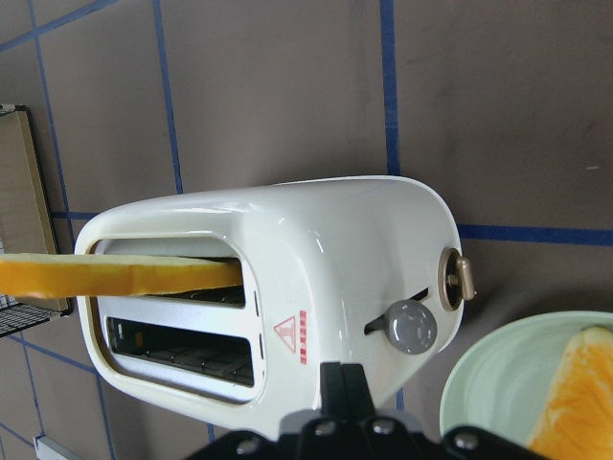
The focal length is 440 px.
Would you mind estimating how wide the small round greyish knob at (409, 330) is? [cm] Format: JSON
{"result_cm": 2.2}

